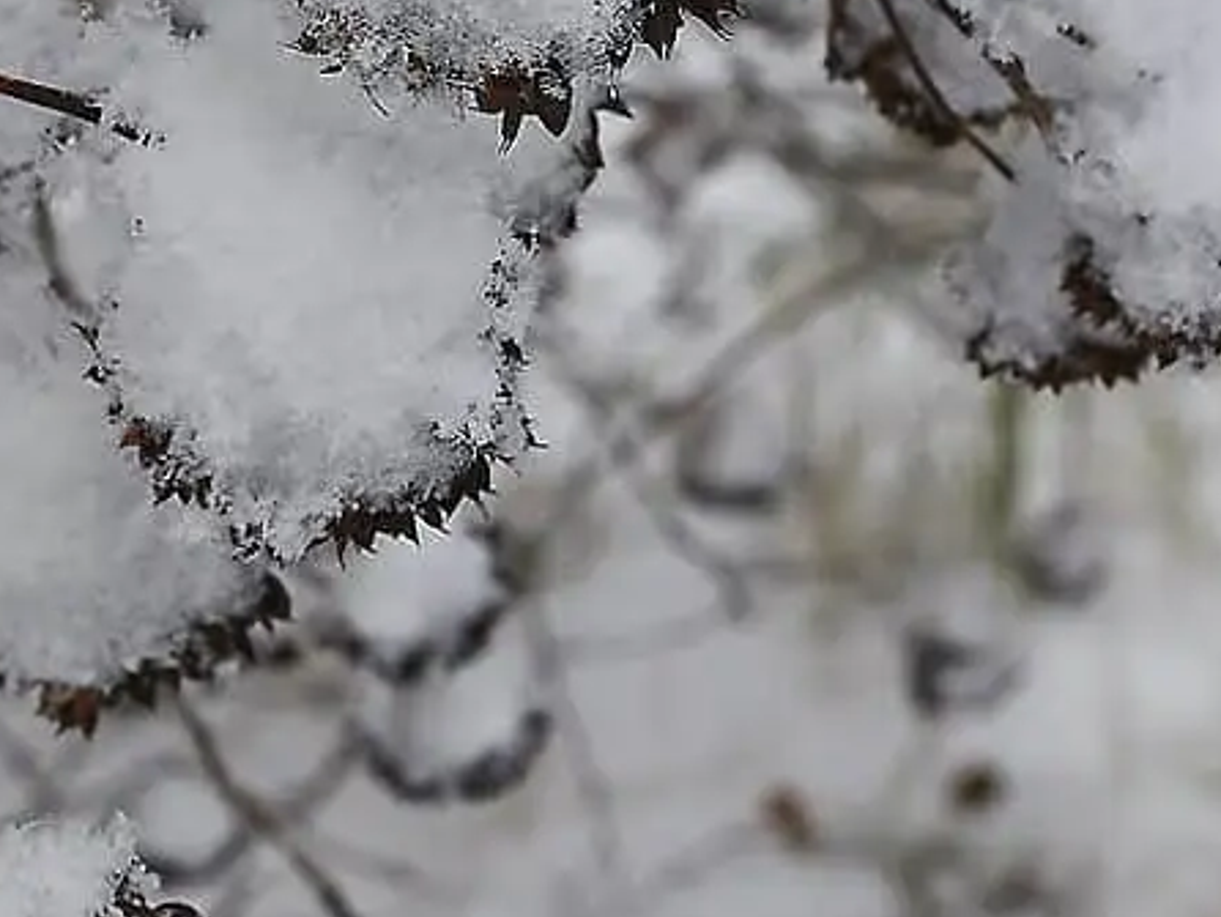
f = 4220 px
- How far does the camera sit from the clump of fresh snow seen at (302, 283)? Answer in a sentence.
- The distance from the camera to the clump of fresh snow seen at (302, 283) is 39.6 centimetres.
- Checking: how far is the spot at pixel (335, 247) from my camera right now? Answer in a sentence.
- Looking through the camera, the spot at pixel (335, 247) is about 39.9 centimetres away.
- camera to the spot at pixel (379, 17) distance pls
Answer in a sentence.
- In this image, the depth of the spot at pixel (379, 17) is roughly 38.4 centimetres.
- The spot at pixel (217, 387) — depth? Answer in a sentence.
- The distance from the camera to the spot at pixel (217, 387) is 39.6 centimetres.
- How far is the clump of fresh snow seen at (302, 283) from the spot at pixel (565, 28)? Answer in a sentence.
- The Euclidean distance from the clump of fresh snow seen at (302, 283) to the spot at pixel (565, 28) measures 3.8 centimetres.
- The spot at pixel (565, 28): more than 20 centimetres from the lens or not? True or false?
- True
